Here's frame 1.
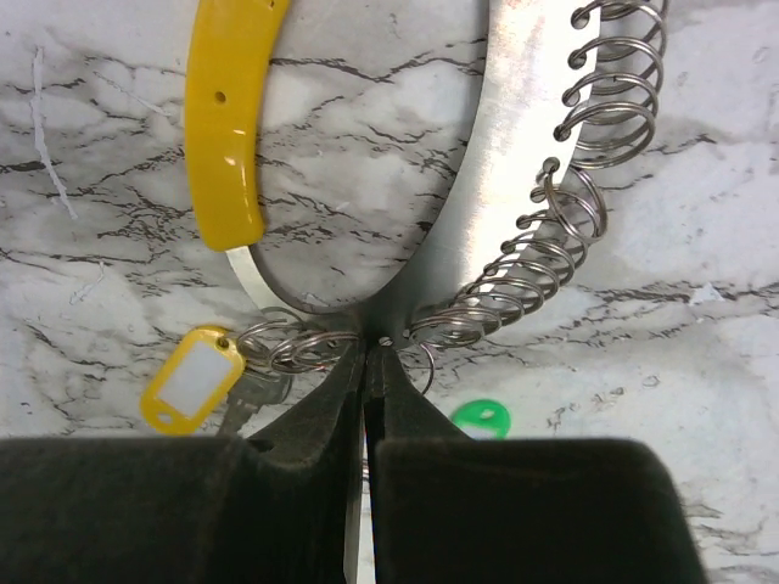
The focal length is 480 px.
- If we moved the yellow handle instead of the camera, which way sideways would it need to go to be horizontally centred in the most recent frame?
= right
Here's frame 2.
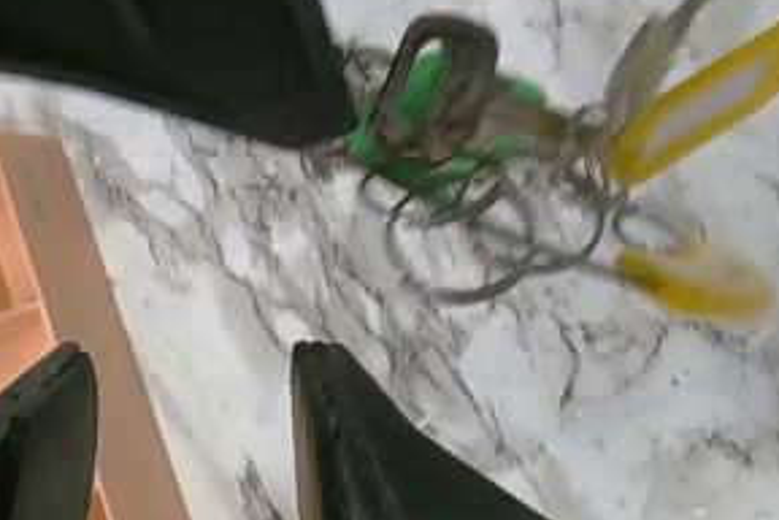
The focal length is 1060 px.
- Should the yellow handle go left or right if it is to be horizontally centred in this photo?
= left
